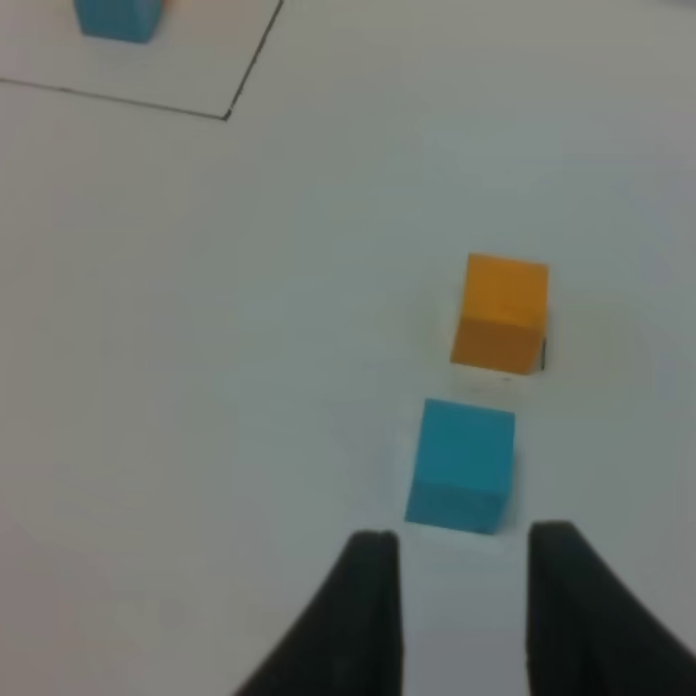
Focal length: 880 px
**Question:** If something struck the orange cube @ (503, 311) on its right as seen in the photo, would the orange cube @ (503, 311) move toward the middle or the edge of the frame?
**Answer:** the middle

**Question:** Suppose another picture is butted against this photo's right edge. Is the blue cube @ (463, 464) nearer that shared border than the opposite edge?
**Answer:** yes

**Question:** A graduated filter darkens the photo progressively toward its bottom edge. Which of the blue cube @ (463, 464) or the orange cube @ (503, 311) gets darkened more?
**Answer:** the blue cube

